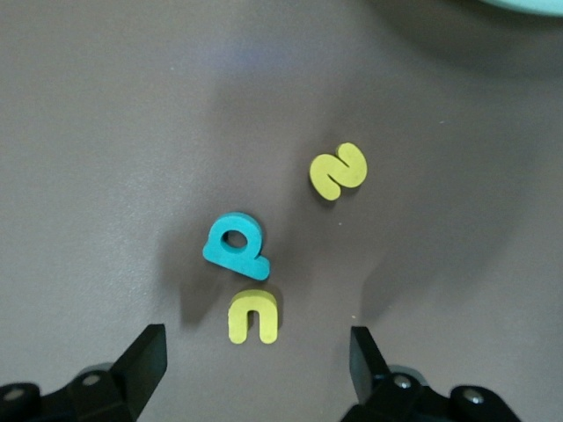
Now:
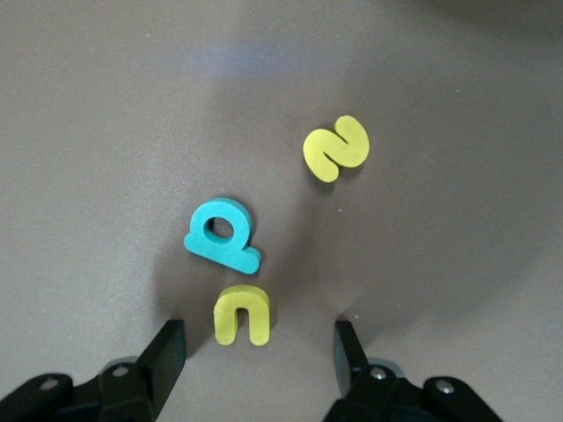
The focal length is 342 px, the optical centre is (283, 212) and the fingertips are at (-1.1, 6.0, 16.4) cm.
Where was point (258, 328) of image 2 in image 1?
[267, 327]
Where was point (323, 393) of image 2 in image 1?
[323, 385]
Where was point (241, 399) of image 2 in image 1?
[250, 392]
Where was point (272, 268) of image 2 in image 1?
[279, 274]
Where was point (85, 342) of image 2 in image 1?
[100, 340]
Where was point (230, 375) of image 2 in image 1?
[241, 371]
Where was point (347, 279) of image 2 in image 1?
[347, 284]
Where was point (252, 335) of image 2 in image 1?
[262, 334]
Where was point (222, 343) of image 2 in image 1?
[234, 342]
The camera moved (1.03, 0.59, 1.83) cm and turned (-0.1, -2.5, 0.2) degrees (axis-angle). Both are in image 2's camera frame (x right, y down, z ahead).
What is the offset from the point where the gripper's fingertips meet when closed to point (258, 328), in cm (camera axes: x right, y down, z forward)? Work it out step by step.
In image 1: (267, 327)
Lens distortion: small
With the camera's turn undone = (267, 327) rotated by (0.1, 2.5, -0.2) degrees = (282, 326)
Disparity in x = 282 − 258 = 24 px
Pixels from centre = 282 − 283 = -1 px
Depth = (focal length × move right − pixels from centre × move ahead) ÷ disparity = (342 × 1.03 − (-1) × 1.83) ÷ 24 = (352.26 − (-1.83)) ÷ 24 = 354.09 ÷ 24 = 14.8 cm
Right of the camera = (x − centre x) × depth ÷ focal length = (258 − 283) × 14.8 ÷ 342 = -1.1 cm
Down from the camera = (y − centre y) × depth ÷ focal length = (328 − 212) × 14.8 ÷ 342 = 5.0 cm
From the fingertips = (right, down, depth) − fingertips = (-1.1, 5.0, 14.8) − (-1.1, 6.0, 16.4) = (0.0, -1.0, -1.6) cm
Between the fingers? maybe
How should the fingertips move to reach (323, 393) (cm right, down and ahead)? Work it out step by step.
In image 1: (323, 385)
Lens distortion: small
With the camera's turn undone = (323, 385) rotated by (0.1, 2.5, -0.2) degrees = (339, 385)
Disparity in x = 339 − 323 = 16 px
Pixels from centre = 339 − 283 = 56 px
Depth = (focal length × move right − pixels from centre × move ahead) ÷ disparity = (342 × 1.03 − 56 × 1.83) ÷ 16 = (352.26 − 102.48) ÷ 16 = 249.78 ÷ 16 = 15.6 cm
Right of the camera = (x − centre x) × depth ÷ focal length = (323 − 283) × 15.6 ÷ 342 = 1.8 cm
Down from the camera = (y − centre y) × depth ÷ focal length = (393 − 212) × 15.6 ÷ 342 = 8.3 cm
From the fingertips = (right, down, depth) − fingertips = (1.8, 8.3, 15.6) − (-1.1, 6.0, 16.4) = (2.9, 2.3, -0.8) cm
Between the fingers? no
